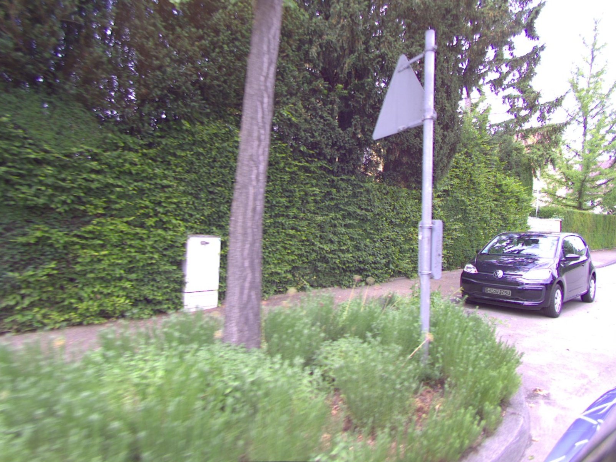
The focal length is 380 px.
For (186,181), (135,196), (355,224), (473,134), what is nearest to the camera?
(135,196)

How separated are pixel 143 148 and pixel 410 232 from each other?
6.98 meters

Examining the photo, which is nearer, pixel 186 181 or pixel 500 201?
pixel 186 181

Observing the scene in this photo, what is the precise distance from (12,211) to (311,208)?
485 cm

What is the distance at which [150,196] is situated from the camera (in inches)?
207

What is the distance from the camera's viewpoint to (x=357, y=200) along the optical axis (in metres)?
8.43

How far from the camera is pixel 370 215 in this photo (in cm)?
851

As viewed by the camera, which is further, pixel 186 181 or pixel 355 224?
pixel 355 224

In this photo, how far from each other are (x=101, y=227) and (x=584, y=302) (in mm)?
9045

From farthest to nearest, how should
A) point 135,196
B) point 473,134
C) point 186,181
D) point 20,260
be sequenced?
1. point 473,134
2. point 186,181
3. point 135,196
4. point 20,260

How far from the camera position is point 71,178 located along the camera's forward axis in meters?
4.55

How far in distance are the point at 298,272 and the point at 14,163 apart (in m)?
4.82

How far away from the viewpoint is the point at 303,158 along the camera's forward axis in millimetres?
7203

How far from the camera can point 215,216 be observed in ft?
20.1

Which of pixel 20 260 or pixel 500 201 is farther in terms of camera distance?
pixel 500 201

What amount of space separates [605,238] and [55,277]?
3200 cm

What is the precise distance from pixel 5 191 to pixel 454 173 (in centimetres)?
1108

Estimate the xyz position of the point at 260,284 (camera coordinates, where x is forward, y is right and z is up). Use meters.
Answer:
(6.92, -0.86, -0.94)

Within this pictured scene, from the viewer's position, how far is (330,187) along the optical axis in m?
7.81

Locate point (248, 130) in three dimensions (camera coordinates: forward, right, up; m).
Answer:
(2.67, -0.42, 0.68)

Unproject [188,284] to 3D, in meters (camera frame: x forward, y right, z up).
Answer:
(5.70, -1.81, -0.78)

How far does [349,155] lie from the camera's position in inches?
314

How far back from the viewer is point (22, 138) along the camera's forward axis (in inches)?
163
